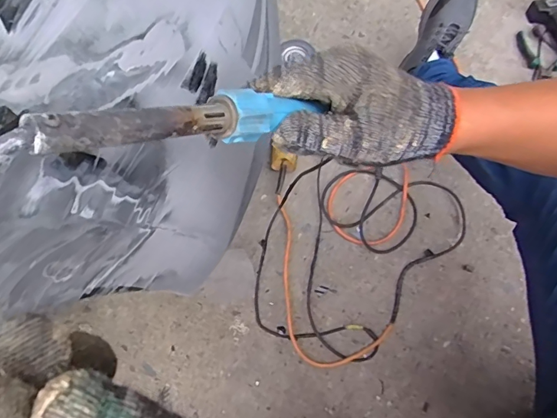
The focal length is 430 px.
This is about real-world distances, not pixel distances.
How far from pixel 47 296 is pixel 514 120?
312mm

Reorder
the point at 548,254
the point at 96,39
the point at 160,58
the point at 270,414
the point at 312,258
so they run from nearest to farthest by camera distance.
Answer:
the point at 96,39 → the point at 160,58 → the point at 548,254 → the point at 270,414 → the point at 312,258

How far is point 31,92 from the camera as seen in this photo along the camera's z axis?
6.50 inches

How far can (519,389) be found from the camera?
0.749 metres

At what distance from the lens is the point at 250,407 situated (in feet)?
2.475

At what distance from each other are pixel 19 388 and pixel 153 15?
0.592 feet

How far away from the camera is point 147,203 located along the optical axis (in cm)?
25.5

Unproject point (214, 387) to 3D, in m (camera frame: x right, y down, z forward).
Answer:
(-0.115, 0.320, 0.765)

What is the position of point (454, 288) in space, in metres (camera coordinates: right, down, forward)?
(0.340, 0.155, 0.827)

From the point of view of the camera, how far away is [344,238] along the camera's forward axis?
0.866 m

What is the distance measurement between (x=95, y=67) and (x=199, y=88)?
0.091 m

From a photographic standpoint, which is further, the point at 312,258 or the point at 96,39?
the point at 312,258

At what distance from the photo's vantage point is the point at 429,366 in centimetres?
77.0

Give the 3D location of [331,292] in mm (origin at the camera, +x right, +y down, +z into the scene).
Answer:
(103, 163, 834)

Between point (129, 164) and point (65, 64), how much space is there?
0.065m

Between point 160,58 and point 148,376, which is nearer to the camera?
point 160,58

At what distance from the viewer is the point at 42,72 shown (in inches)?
6.54

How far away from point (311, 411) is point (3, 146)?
722 mm

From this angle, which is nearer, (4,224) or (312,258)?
(4,224)

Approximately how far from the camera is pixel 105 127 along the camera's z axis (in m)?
0.171

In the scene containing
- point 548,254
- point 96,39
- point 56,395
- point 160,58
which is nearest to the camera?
point 56,395

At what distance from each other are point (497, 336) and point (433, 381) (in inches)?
5.82

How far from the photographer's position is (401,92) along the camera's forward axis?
265 millimetres
